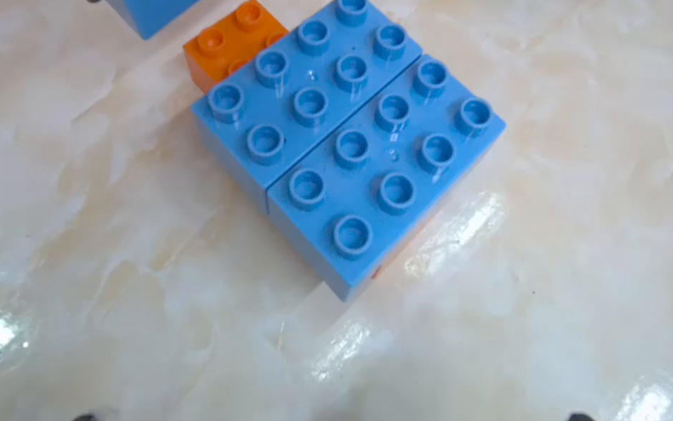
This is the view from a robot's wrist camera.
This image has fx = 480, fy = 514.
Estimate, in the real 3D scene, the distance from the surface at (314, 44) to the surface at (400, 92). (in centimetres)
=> Measured point to point, the surface at (314, 44) and the surface at (400, 92) are 2.7 cm apart.
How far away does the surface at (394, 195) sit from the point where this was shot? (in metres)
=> Along the camera's viewing axis, the surface at (394, 195) is 0.121 m out.
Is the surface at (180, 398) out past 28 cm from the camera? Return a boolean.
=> false
